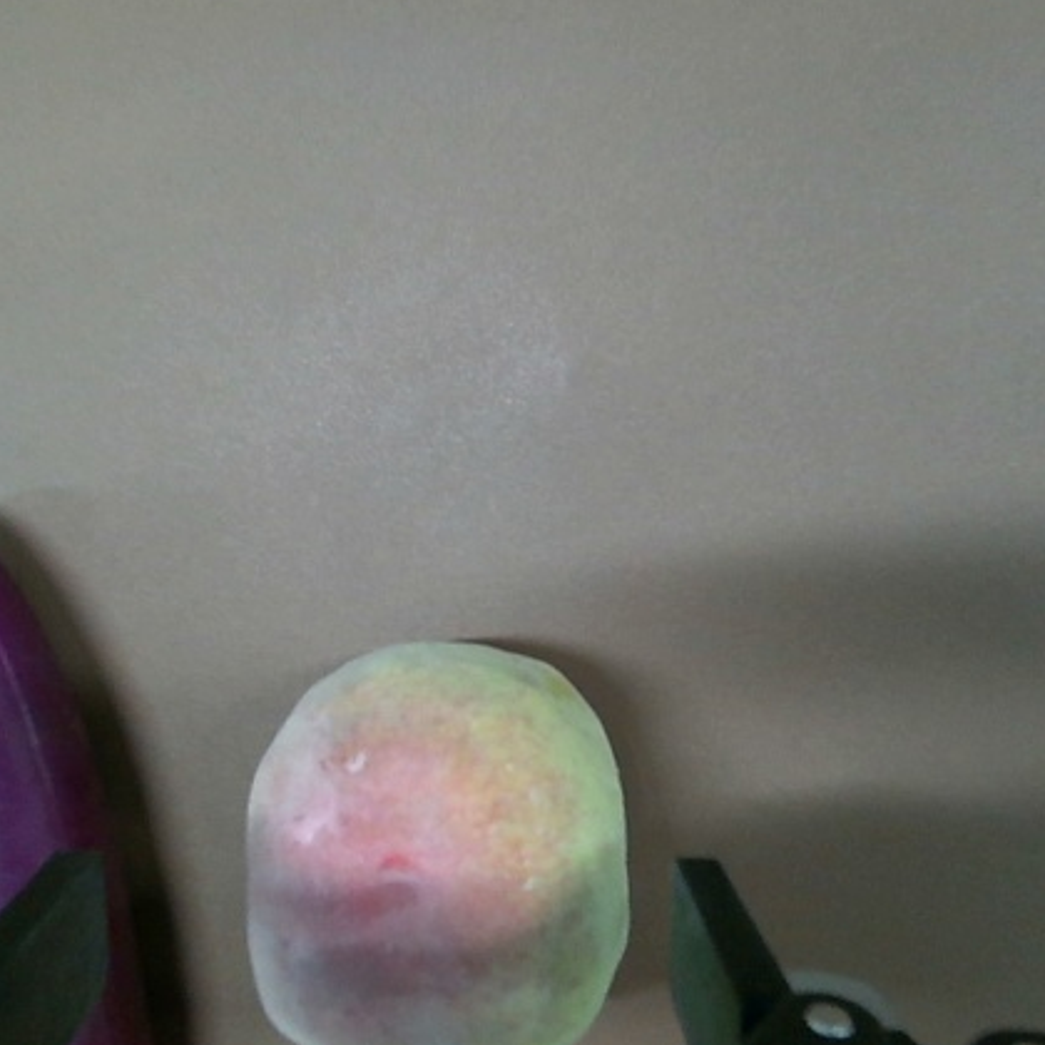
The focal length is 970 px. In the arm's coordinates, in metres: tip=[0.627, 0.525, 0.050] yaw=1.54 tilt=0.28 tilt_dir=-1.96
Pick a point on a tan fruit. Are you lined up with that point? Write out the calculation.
Tan fruit: pixel (436, 864)
Going straight down, the gripper lands at: (395, 879)
Gap right in the picture ≈ 0.010 m
Gap up in the picture ≈ 0.006 m
Picture right, in the arm's axes = (cos(yaw), sin(yaw)) = (cos(1.54), sin(1.54)) = (0.031, 1.000)
Picture up, in the arm's axes = (-sin(yaw), cos(yaw)) = (-1.000, 0.031)
Move = gap right × picture right + gap up × picture up = 0.010 × (0.031, 1.000) + 0.006 × (-1.000, 0.031) = (-0.006, 0.010) m
Target = tip + move = (0.627, 0.525) + (-0.006, 0.010) = (0.621, 0.535) m
Length of the move = √((-0.006)² + 0.010²) = 0.012 m
Lined up (within 0.02 m)? 0.012 < 0.02, so yes
